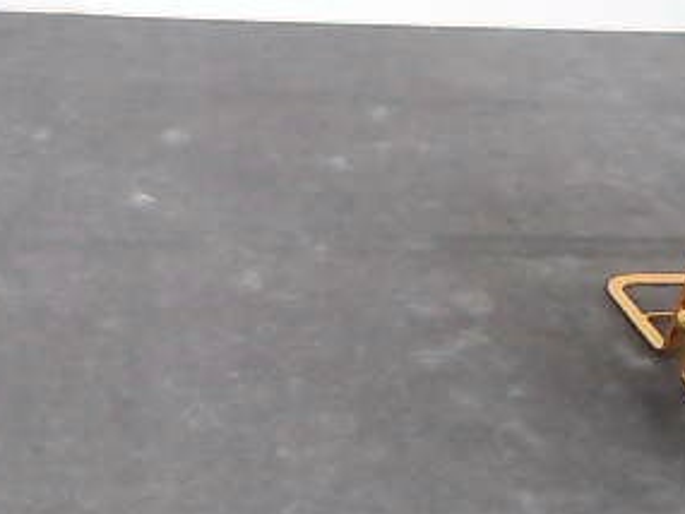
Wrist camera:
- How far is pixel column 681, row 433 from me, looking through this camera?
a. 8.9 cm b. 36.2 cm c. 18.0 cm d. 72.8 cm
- b
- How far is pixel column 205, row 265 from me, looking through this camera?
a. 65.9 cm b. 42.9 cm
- b
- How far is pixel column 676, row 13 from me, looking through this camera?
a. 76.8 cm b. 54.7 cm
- a
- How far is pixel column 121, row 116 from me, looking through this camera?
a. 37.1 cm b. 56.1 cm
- b
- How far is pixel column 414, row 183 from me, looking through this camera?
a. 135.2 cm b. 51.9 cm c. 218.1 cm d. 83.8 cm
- b
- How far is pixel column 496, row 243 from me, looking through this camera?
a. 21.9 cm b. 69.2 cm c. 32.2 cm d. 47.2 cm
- d
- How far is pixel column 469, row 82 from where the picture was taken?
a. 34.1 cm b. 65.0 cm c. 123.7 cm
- b
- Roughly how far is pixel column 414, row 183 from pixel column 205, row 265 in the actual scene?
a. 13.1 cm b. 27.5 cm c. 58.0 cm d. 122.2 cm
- a
